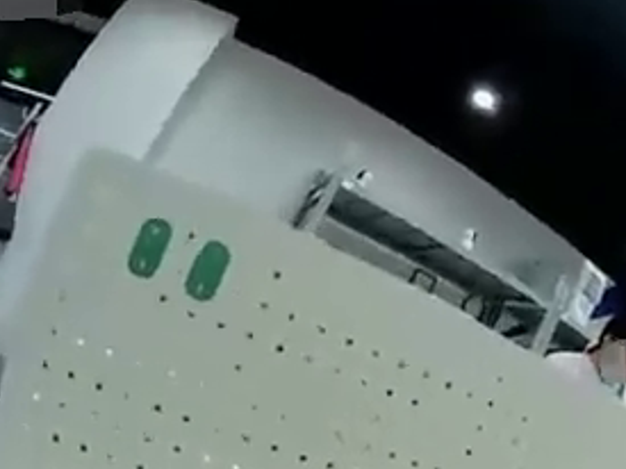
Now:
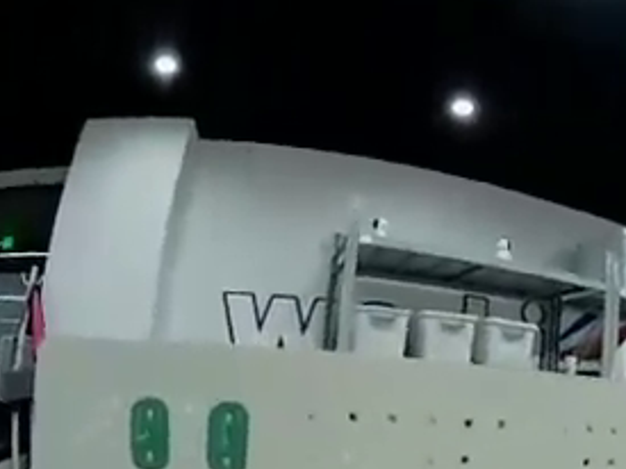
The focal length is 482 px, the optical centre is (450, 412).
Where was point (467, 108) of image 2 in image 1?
[488, 101]
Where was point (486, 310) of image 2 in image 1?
[430, 288]
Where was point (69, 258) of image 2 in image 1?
[72, 107]
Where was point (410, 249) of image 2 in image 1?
[385, 208]
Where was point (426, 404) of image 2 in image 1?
[364, 300]
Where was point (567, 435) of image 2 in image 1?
[463, 368]
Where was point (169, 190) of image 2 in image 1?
[191, 74]
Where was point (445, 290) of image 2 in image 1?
[401, 257]
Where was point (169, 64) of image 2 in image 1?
out of view
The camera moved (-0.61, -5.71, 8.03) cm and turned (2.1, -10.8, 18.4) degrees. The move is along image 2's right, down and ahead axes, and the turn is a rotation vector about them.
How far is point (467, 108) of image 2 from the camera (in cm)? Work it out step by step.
Match in image 1: (488, 101)
Lens distortion: too large to triangulate
Depth: about 223.0 cm
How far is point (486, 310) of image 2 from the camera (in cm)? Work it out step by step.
Match in image 1: (430, 288)
Lens distortion: small
Without the rotation = (430, 288) rotated by (-2.1, 10.8, -18.4) degrees = (484, 304)
Parallax in y = 304 - 310 = -6 px, too small to triangulate
Depth: about 302.9 cm
